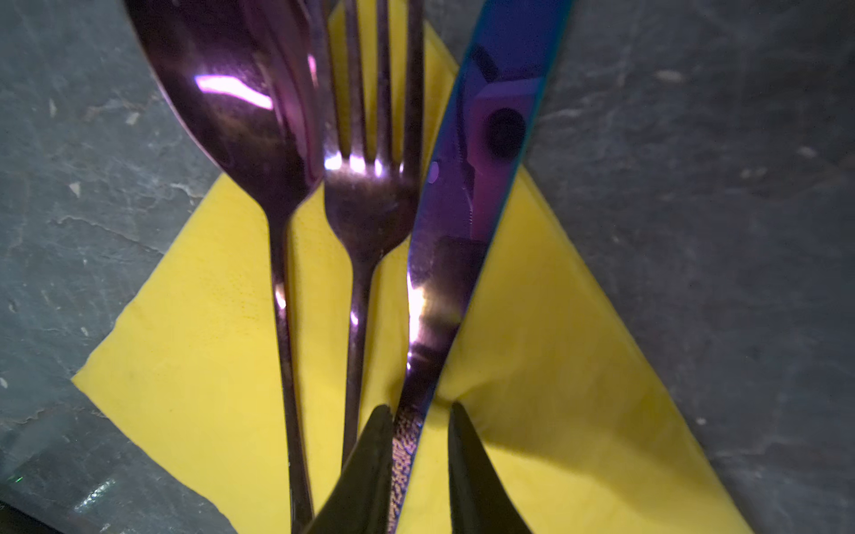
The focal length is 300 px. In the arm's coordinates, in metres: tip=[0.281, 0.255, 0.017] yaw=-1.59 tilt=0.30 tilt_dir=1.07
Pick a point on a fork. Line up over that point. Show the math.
Fork: at (369, 188)
Spot straight below the gripper: (418, 421)
Error right in the image ≈ -0.011 m
Error up in the image ≈ 0.069 m
Image right, in the arm's axes = (cos(yaw), sin(yaw)) = (cos(-1.59), sin(-1.59)) = (-0.019, -1.000)
Image up, in the arm's axes = (-sin(yaw), cos(yaw)) = (1.000, -0.019)
Move = error right * image right + error up * image up = -0.011 * (-0.019, -1.000) + 0.069 * (1.000, -0.019) = (0.069, 0.010) m
Target = tip + move = (0.281, 0.255) + (0.069, 0.010) = (0.350, 0.265) m
Distance to move = sqrt(0.069^2 + 0.010^2) = 0.070 m
Lined up already (within 0.02 m)? 0.070 >= 0.02, so no
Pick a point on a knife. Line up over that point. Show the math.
Knife: at (497, 91)
Spot straight below the gripper: (418, 421)
Error right in the image ≈ 0.017 m
Error up in the image ≈ 0.088 m
Image right, in the arm's axes = (cos(yaw), sin(yaw)) = (cos(-1.59), sin(-1.59)) = (-0.019, -1.000)
Image up, in the arm's axes = (-sin(yaw), cos(yaw)) = (1.000, -0.019)
Move = error right * image right + error up * image up = 0.017 * (-0.019, -1.000) + 0.088 * (1.000, -0.019) = (0.088, -0.019) m
Target = tip + move = (0.281, 0.255) + (0.088, -0.019) = (0.369, 0.236) m
Distance to move = sqrt(0.088^2 + (-0.019)^2) = 0.090 m
Lined up already (within 0.02 m)? 0.090 >= 0.02, so no
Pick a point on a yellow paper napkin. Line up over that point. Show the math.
Yellow paper napkin: at (595, 451)
Spot straight below the gripper: (418, 421)
Error right in the image ≈ 0.051 m
Error up in the image ≈ 0.001 m
Image right, in the arm's axes = (cos(yaw), sin(yaw)) = (cos(-1.59), sin(-1.59)) = (-0.019, -1.000)
Image up, in the arm's axes = (-sin(yaw), cos(yaw)) = (1.000, -0.019)
Move = error right * image right + error up * image up = 0.051 * (-0.019, -1.000) + 0.001 * (1.000, -0.019) = (0.000, -0.051) m
Target = tip + move = (0.281, 0.255) + (0.000, -0.051) = (0.281, 0.204) m
Distance to move = sqrt(0.000^2 + (-0.051)^2) = 0.051 m
Lined up already (within 0.02 m)? 0.051 >= 0.02, so no
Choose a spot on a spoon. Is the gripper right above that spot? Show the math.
Spoon: at (230, 67)
Spot straight below the gripper: (418, 421)
Error right in the image ≈ -0.038 m
Error up in the image ≈ 0.093 m
Image right, in the arm's axes = (cos(yaw), sin(yaw)) = (cos(-1.59), sin(-1.59)) = (-0.019, -1.000)
Image up, in the arm's axes = (-sin(yaw), cos(yaw)) = (1.000, -0.019)
Move = error right * image right + error up * image up = -0.038 * (-0.019, -1.000) + 0.093 * (1.000, -0.019) = (0.094, 0.036) m
Target = tip + move = (0.281, 0.255) + (0.094, 0.036) = (0.375, 0.291) m
Distance to move = sqrt(0.094^2 + 0.036^2) = 0.101 m
Lined up (within 0.02 m)? 0.101 >= 0.02, so no
